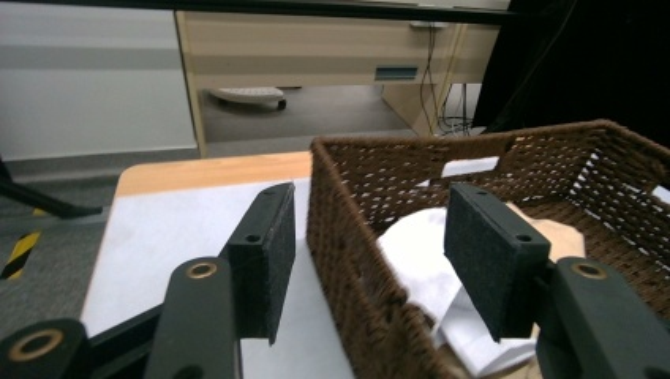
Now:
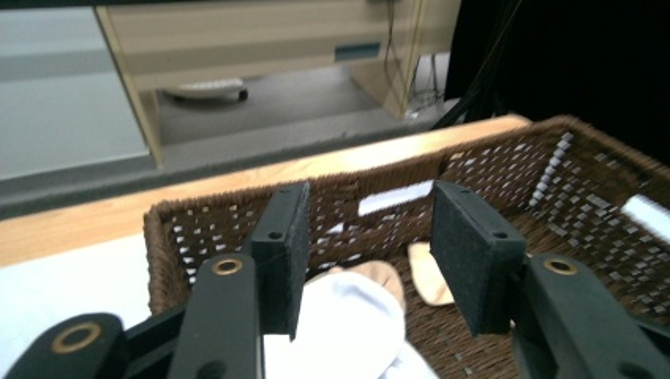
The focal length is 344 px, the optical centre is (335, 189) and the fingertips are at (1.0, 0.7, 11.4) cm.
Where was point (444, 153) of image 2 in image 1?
[512, 135]
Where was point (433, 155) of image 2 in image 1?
[504, 134]
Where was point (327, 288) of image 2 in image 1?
[424, 218]
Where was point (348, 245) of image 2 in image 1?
[430, 199]
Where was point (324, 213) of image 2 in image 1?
[418, 169]
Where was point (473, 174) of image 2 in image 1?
[529, 157]
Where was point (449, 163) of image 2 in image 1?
[514, 144]
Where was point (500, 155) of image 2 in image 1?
[551, 144]
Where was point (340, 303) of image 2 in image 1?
[431, 231]
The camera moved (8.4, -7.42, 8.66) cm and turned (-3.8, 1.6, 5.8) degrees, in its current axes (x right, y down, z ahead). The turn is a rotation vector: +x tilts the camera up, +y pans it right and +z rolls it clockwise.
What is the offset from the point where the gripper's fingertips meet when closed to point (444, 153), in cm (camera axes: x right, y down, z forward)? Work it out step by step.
Match in image 1: (512, 135)
Lens distortion: small
Corrected for the turn = (512, 135) rotated by (3.8, -1.6, -5.8) degrees = (495, 95)
Parallax in y = 95 − 153 = -58 px
Pixels from centre = 95 − 189 = -94 px
Depth = (focal length × move down − pixels from centre × move ahead) ÷ parallax = (344 × (-7.42) − (-94) × 8.66) ÷ (-58) = (-2552.48 − (-814.04)) ÷ (-58) = -1738.44 ÷ (-58) = 30.0 cm
Right of the camera = (x − centre x) × depth ÷ focal length = (444 − 335) × 30.0 ÷ 344 = 9.5 cm
Down from the camera = (y − centre y) × depth ÷ focal length = (153 − 189) × 30.0 ÷ 344 = -3.1 cm
Offset = (right, down, depth) − fingertips = (9.5, -3.1, 30.0) − (1.0, 0.7, 11.4) = (8.5, -3.8, 18.6) cm
Is that point where the fingertips would close? no
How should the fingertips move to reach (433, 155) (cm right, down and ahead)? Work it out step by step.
Match in image 1: (504, 134)
Lens distortion: small
Corrected for the turn = (504, 134) rotated by (3.8, -1.6, -5.8) degrees = (487, 95)
Parallax in y = 95 − 155 = -60 px
Pixels from centre = 95 − 189 = -94 px
Depth = (focal length × move down − pixels from centre × move ahead) ÷ parallax = (344 × (-7.42) − (-94) × 8.66) ÷ (-60) = (-2552.48 − (-814.04)) ÷ (-60) = -1738.44 ÷ (-60) = 29.0 cm
Right of the camera = (x − centre x) × depth ÷ focal length = (433 − 335) × 29.0 ÷ 344 = 8.3 cm
Down from the camera = (y − centre y) × depth ÷ focal length = (155 − 189) × 29.0 ÷ 344 = -2.9 cm
Offset = (right, down, depth) − fingertips = (8.3, -2.9, 29.0) − (1.0, 0.7, 11.4) = (7.3, -3.6, 17.6) cm
Is that point where the fingertips would close? no
